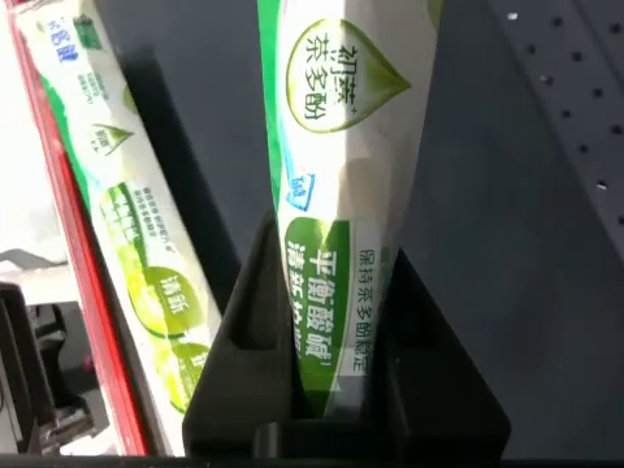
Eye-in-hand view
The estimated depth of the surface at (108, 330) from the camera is 21.3 centimeters.
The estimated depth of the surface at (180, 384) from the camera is 16.1 centimeters.
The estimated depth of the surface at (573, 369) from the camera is 25.3 centimeters.
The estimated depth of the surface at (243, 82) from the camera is 27.1 centimeters.
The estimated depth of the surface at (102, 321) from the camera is 21.5 centimeters.
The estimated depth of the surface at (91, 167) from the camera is 17.5 centimeters.
